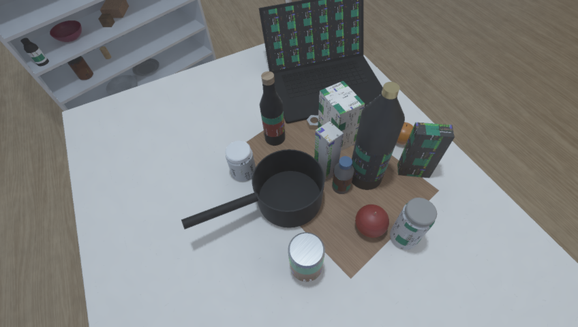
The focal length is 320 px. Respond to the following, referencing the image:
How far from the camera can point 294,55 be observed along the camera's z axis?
1059 millimetres

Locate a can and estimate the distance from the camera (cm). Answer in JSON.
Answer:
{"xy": [306, 256], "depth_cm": 62.6}

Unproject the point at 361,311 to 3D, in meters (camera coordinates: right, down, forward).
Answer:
(0.151, 0.309, 0.668)

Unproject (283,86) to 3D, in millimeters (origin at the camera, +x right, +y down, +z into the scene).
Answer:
(-19, -252, 1040)

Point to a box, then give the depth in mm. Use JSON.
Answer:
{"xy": [328, 148], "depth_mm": 724}

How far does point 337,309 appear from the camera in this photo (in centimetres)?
67.2

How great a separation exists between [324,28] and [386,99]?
0.538m

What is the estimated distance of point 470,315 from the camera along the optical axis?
655 millimetres

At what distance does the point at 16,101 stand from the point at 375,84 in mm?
2337

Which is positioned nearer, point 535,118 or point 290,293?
point 290,293

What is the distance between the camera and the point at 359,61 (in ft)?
3.585

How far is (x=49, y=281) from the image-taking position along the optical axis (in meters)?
1.437

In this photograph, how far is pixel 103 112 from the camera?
102.3cm

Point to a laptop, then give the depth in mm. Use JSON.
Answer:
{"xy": [316, 52], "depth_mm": 1069}

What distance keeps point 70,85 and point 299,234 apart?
5.197 feet

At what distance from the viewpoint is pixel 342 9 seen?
3.326 ft

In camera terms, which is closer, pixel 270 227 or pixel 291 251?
pixel 291 251

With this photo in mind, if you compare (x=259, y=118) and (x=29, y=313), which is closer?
(x=259, y=118)

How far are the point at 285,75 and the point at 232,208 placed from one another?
54.8 centimetres

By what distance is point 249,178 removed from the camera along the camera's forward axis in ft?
2.780

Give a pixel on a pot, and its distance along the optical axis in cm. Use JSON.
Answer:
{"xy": [278, 190], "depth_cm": 83.3}
